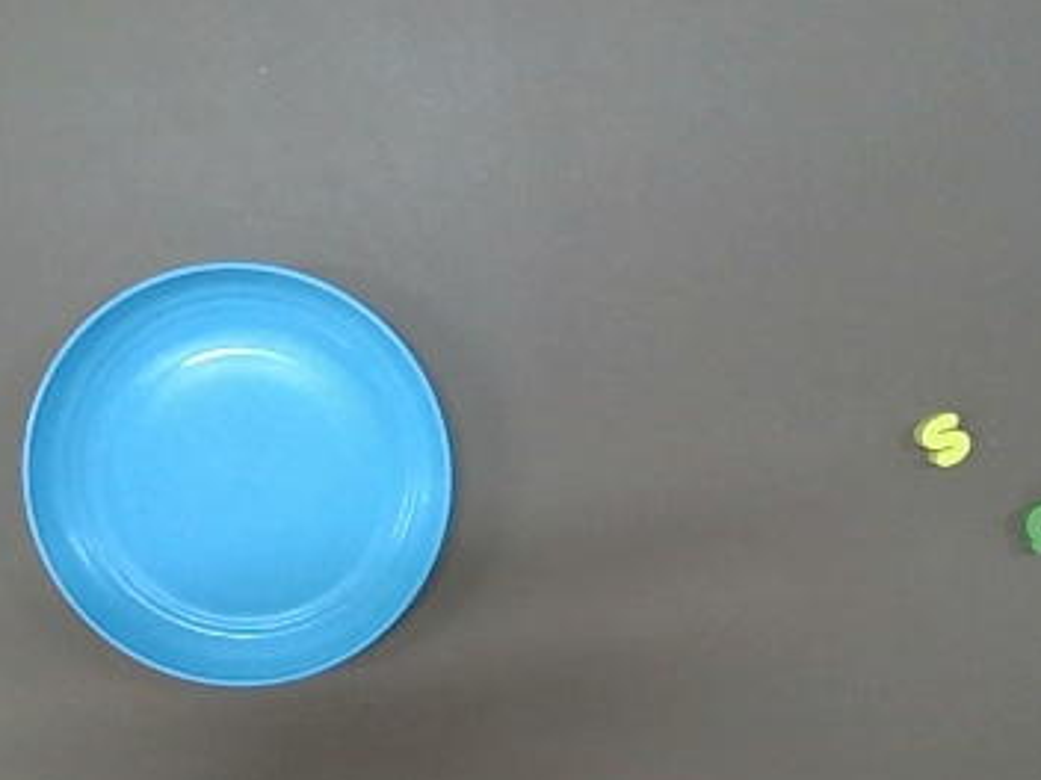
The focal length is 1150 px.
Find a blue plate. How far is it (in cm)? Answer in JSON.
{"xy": [235, 453], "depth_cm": 54.5}
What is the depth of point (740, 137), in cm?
52.5
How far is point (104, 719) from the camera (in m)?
0.571
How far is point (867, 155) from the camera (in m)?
0.525
